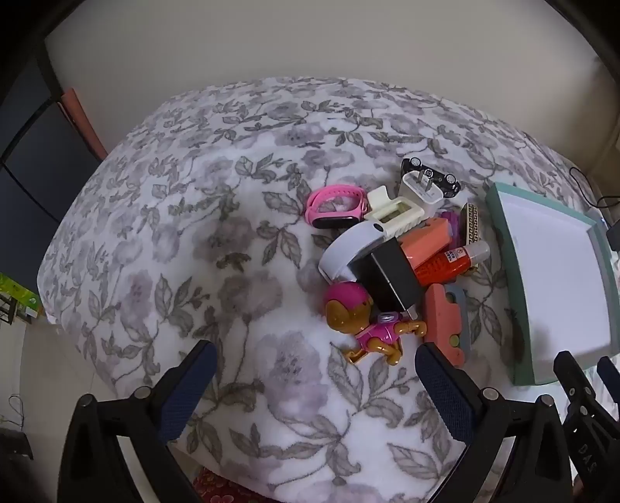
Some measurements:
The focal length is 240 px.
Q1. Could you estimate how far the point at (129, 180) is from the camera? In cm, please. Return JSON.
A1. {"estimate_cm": 32.9}

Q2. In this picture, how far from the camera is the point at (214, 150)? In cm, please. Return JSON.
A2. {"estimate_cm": 31.8}

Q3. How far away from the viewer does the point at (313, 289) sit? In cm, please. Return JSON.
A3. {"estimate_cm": 21.1}

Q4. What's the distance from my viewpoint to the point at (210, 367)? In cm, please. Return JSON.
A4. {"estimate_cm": 9.5}

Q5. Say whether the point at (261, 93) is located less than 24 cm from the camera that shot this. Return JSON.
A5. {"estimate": false}

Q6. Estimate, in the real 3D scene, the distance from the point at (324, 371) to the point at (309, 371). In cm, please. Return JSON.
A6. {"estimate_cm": 1.2}

